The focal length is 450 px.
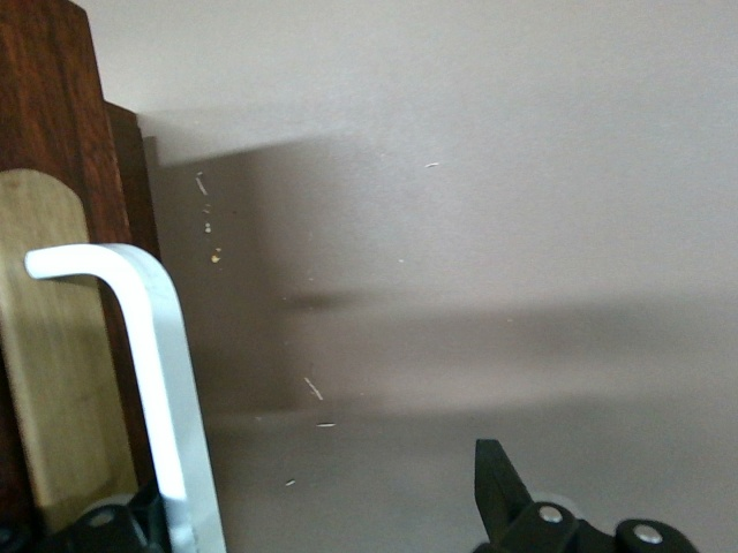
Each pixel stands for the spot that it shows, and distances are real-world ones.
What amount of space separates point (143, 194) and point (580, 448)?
11.50 inches

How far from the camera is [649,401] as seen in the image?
0.24 m

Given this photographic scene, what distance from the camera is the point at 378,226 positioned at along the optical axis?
0.839 ft

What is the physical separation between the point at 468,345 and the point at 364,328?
0.06m

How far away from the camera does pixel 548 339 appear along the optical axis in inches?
9.68

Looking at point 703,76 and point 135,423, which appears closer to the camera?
point 135,423

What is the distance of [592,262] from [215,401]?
0.24 m

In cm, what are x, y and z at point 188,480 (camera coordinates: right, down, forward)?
(-4.9, 5.3, 11.9)

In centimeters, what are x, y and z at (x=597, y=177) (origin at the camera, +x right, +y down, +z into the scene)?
(11.7, -5.4, 23.1)

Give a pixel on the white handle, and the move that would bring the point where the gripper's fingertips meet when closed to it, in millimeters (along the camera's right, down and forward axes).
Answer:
[151, 380], offset (-46, -37, -52)

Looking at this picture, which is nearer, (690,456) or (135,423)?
(135,423)

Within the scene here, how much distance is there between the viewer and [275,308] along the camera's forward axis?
27.3 centimetres

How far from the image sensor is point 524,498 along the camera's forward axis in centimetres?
11.4

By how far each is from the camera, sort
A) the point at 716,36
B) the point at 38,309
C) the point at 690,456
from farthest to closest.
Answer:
1. the point at 690,456
2. the point at 716,36
3. the point at 38,309

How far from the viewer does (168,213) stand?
0.28 m

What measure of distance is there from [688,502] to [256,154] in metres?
0.31

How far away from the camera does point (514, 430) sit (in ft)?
0.84

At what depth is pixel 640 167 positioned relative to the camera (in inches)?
8.92
